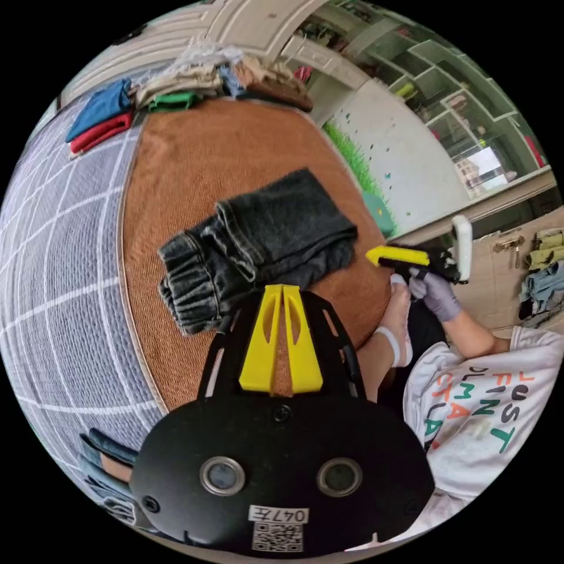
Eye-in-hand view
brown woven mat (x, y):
193,153
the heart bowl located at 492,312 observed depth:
not in frame
